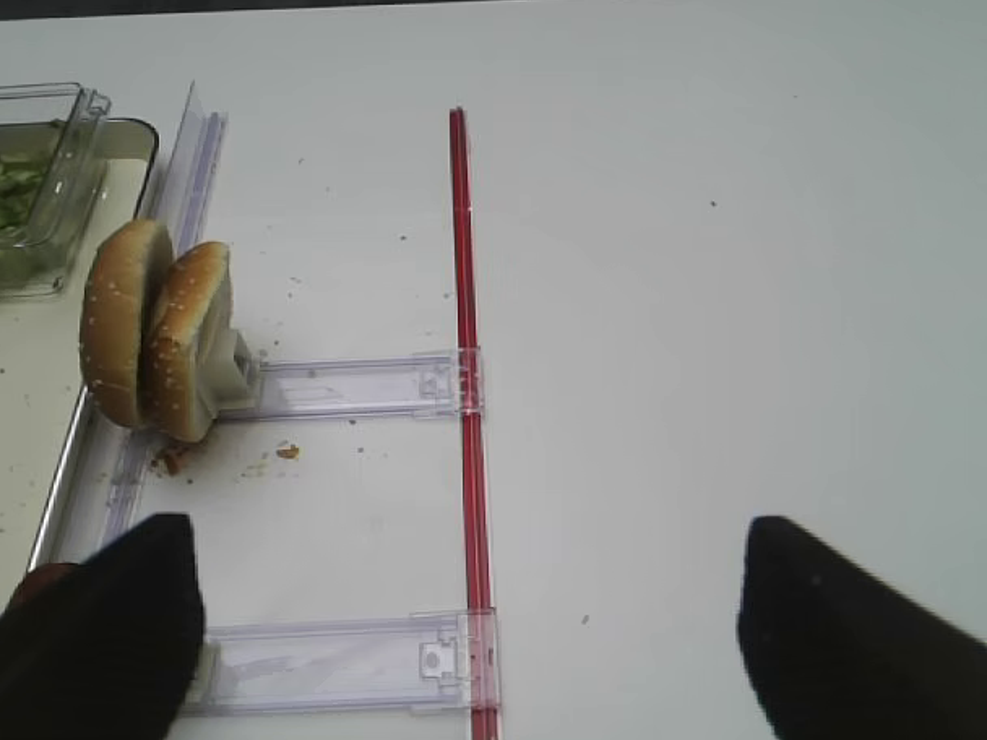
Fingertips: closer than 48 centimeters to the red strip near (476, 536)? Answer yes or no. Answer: Yes.
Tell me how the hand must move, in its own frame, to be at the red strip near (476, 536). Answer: 0.3 centimeters right, 12.5 centimeters down, 19.2 centimeters forward.
